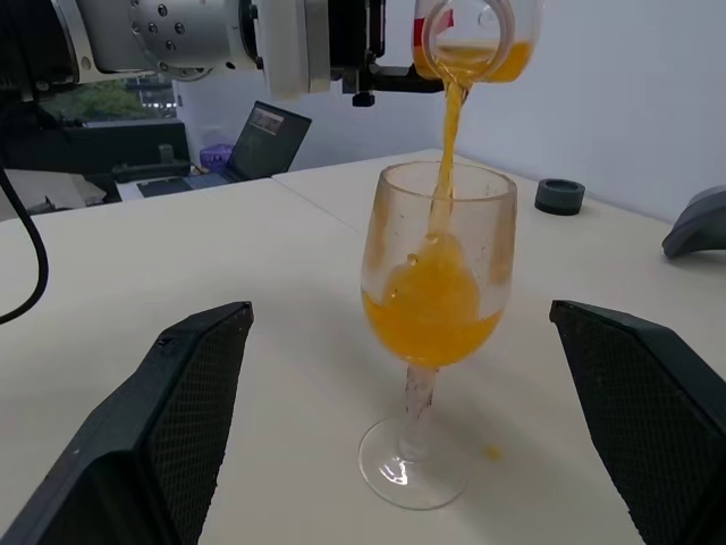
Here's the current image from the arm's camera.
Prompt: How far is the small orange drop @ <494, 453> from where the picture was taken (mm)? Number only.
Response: 268

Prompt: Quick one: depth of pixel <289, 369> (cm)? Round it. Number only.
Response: 33

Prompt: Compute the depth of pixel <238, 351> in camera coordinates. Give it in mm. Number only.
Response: 94

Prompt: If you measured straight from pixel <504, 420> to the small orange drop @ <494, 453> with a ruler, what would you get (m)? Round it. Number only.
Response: 0.03

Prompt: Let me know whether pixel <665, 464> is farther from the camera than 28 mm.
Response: Yes

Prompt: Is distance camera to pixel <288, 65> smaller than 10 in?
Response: Yes

